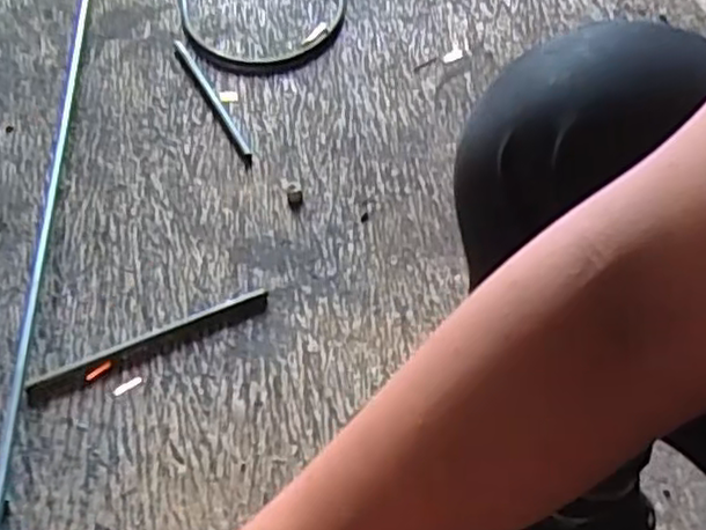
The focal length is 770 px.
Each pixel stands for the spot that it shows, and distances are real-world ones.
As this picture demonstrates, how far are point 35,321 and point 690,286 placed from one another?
0.736m

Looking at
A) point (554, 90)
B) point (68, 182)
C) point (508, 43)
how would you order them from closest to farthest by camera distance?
point (554, 90)
point (68, 182)
point (508, 43)

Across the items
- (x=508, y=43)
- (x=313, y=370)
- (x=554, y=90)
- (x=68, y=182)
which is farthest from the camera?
(x=508, y=43)

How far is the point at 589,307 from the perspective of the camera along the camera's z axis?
25.4 cm

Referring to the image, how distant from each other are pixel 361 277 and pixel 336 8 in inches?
17.78

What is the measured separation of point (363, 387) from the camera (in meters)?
0.762

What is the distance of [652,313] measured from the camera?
245mm

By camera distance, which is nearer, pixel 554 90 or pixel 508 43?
pixel 554 90

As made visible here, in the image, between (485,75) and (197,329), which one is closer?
(197,329)

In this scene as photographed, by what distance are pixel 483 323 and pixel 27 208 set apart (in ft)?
2.533

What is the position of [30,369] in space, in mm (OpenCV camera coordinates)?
(-323, 105, 788)

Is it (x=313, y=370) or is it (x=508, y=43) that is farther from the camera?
(x=508, y=43)

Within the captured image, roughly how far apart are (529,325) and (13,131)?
0.899 meters

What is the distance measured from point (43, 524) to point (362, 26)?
2.405 feet

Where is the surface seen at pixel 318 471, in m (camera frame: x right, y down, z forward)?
(-0.013, 0.080, 0.303)

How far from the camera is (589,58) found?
305mm

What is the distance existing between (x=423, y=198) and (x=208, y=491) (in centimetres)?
39.4

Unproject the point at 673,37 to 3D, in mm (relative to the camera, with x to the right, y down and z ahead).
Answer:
(133, -94, 314)

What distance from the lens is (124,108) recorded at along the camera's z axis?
1002 mm

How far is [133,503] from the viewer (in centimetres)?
70.8

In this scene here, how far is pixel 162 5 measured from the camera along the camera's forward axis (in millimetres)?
1119

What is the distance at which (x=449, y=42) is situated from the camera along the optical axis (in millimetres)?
1053

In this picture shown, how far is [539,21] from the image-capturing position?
3.477 ft
